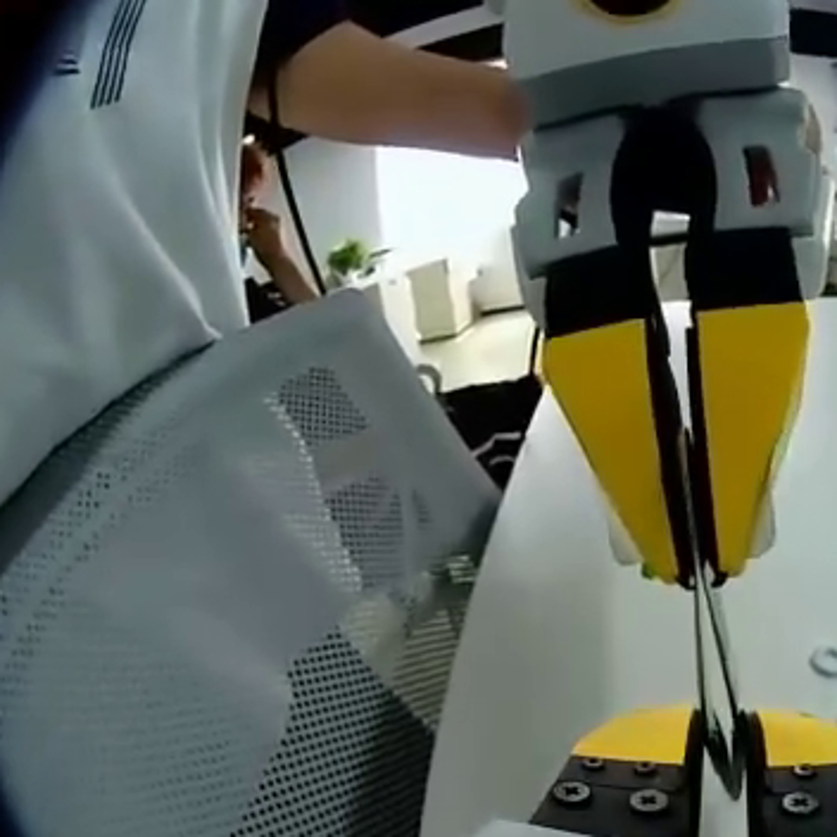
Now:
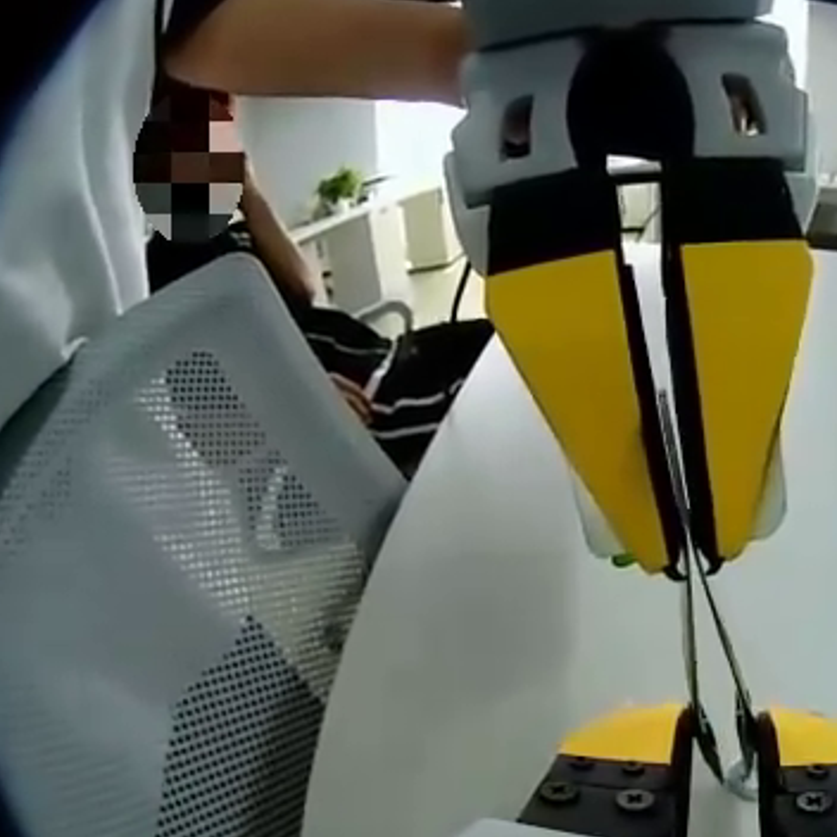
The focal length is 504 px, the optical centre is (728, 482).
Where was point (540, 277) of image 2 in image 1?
moved
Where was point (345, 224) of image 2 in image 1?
[356, 296]
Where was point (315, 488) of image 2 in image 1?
[425, 493]
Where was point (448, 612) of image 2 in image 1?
[563, 575]
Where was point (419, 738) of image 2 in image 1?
[551, 665]
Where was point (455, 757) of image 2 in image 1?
[585, 674]
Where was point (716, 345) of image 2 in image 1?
moved
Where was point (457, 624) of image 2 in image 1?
[573, 583]
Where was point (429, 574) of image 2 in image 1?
[540, 552]
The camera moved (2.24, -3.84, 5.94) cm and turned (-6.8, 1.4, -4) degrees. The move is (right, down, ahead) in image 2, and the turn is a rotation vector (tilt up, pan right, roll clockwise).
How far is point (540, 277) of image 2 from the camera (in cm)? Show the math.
Match in image 1: it moved, so can't triangulate
Estimated depth ≈ 6.8 cm
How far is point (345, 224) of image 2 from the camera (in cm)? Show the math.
Match in image 1: (356, 296)
Lens distortion: too large to triangulate
Estimated depth ≈ 208.3 cm
